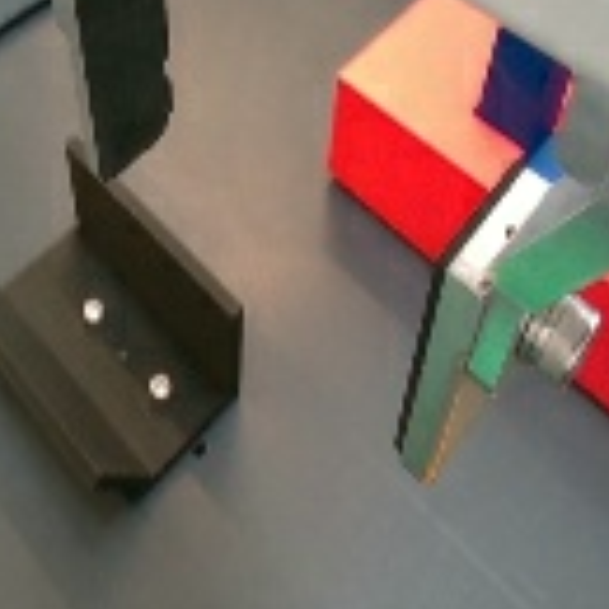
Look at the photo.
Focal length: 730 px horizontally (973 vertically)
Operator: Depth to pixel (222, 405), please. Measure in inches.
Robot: 13.6 inches
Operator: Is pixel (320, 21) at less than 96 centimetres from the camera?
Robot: yes
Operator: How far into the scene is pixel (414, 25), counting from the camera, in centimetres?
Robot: 42.5 centimetres
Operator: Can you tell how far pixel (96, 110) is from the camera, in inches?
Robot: 6.5 inches
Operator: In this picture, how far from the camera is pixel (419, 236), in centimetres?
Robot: 40.7 centimetres
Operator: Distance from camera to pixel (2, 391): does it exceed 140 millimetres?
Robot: yes
